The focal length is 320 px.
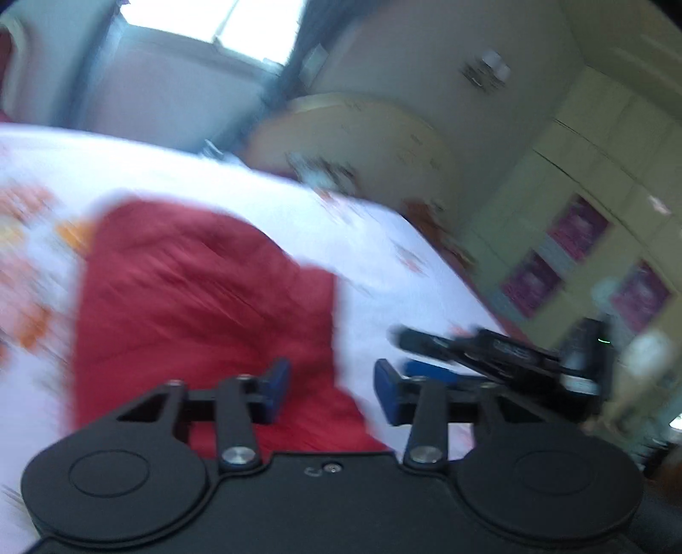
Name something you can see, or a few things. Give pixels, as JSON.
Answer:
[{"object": "puffy red quilted jacket", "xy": [200, 298]}]

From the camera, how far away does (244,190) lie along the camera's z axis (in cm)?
61.3

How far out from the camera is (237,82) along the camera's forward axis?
120.3 centimetres

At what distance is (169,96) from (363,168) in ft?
3.715

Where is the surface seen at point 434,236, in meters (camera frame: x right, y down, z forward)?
(0.717, -0.363, 2.118)

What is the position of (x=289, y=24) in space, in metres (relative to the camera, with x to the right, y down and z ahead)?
(-0.193, -1.231, 1.098)

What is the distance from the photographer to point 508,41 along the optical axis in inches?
53.45

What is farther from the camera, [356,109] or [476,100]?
[476,100]

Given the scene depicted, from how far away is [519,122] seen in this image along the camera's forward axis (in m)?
1.919

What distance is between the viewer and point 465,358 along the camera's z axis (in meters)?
0.215

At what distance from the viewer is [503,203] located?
2.421 m

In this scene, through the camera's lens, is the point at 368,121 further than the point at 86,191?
Yes

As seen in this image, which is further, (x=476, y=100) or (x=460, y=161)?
(x=460, y=161)

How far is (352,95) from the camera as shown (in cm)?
143.6

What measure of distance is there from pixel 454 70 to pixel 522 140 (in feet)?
3.438

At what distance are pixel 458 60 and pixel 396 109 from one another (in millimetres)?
552

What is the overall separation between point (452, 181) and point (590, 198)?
1195 mm

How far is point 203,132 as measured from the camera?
1.301 m
